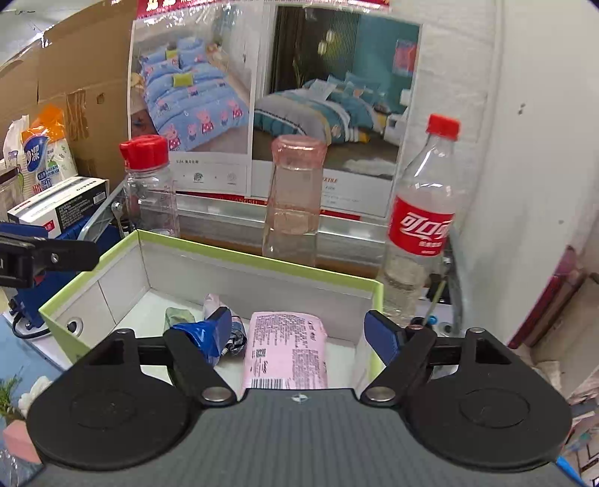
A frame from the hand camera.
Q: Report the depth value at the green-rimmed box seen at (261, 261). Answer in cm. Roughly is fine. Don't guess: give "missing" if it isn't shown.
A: 27 cm
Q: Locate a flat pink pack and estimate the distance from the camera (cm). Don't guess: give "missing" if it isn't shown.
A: (287, 349), 24 cm
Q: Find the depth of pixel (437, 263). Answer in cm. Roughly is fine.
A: 26 cm
